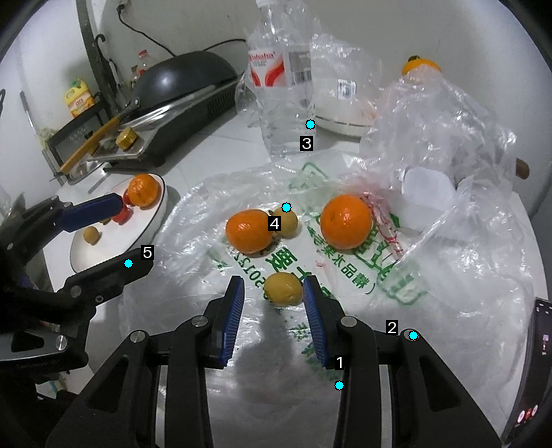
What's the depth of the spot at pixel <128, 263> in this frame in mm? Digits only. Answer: 91
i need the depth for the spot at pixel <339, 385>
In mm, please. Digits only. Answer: 107
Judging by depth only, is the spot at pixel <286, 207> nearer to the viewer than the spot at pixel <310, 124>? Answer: yep
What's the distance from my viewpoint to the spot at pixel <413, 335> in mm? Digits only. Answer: 63
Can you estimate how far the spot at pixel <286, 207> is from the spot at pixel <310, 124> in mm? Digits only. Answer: 120
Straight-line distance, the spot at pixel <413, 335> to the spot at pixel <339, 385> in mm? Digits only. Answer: 78
